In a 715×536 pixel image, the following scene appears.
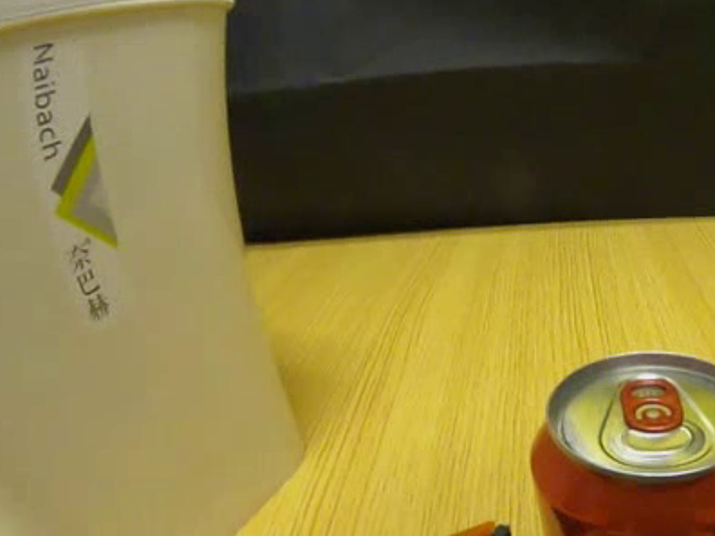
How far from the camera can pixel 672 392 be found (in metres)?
0.121

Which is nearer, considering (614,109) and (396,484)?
(396,484)

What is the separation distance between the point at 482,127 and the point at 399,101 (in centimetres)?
8.2

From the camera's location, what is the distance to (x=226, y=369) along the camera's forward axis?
0.833 feet

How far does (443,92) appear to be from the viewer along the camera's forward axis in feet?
1.635

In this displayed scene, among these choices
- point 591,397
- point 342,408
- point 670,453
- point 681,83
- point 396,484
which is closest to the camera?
point 670,453

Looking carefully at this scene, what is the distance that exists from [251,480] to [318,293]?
264mm

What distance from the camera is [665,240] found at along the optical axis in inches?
18.77

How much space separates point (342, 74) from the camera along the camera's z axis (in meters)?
0.510

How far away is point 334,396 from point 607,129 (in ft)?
1.175

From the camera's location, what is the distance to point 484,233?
57.4 cm

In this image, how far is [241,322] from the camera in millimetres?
260

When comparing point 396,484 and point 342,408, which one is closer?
point 396,484

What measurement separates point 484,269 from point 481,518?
300 mm

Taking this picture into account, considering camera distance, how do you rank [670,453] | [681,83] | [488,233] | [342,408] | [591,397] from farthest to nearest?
[488,233], [681,83], [342,408], [591,397], [670,453]

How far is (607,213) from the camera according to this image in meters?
0.533

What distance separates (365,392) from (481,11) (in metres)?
0.362

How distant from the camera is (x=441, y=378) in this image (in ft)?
1.136

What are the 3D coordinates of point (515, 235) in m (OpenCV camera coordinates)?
(0.156, -0.037, 0.557)

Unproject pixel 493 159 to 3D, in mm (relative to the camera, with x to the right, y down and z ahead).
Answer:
(124, -116, 530)

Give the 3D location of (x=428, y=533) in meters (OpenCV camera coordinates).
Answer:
(0.020, 0.128, 0.228)

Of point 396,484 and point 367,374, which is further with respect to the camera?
point 367,374

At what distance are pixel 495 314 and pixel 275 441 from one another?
0.667ft
